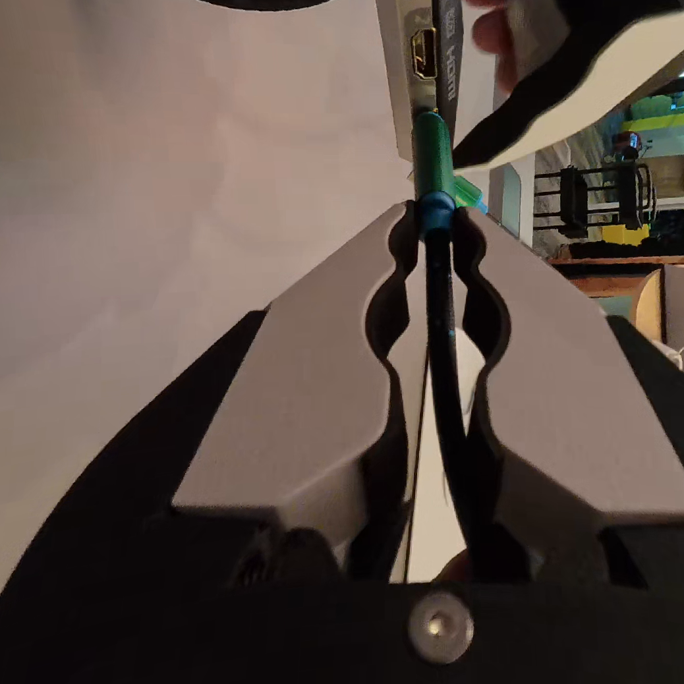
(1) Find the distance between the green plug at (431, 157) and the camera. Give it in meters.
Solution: The green plug at (431, 157) sits about 0.13m away.
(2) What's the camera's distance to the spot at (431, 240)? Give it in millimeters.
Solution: Close to 126mm.
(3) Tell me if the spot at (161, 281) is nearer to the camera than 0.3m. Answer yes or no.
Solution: yes
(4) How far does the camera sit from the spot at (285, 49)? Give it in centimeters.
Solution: 27cm or so.
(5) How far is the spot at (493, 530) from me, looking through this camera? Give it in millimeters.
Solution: That's 91mm.
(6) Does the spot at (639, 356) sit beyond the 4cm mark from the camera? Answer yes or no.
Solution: yes
